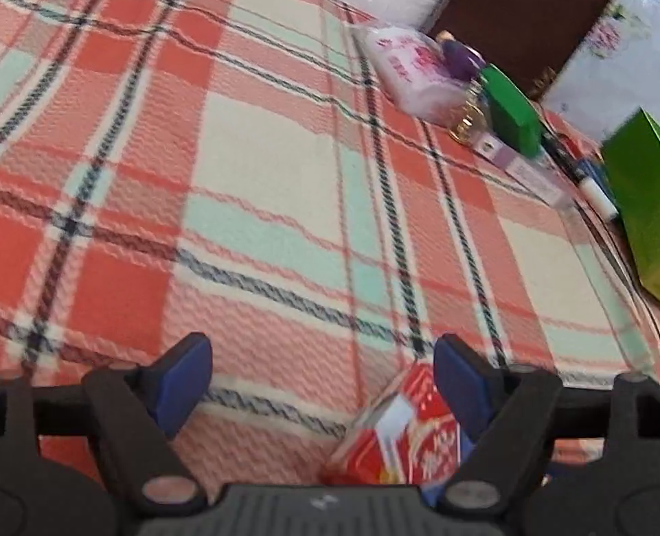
**Which of the two, the spot at (104, 143) or the spot at (565, 411), is further from the camera?**
spot at (104, 143)

**Tell me the distance between the camera and the spot at (574, 42). Use cm. Just the number.**
50.7

**What distance is there between the spot at (501, 378) and the spot at (143, 27) in cm? Just the number.**
27.5

**Need depth of the spot at (298, 137) from the camera. Use cm. Just the number.**
26.9

**What is the distance between the camera and the spot at (143, 27) in cm? Just the number.**
26.7

**For my depth test, please say which of the spot at (582, 178) and the spot at (501, 378) is the farther object.**
spot at (582, 178)

**What is the direct line distance between the spot at (565, 411) and the spot at (104, 143) in cm? Just the number.**
20.1

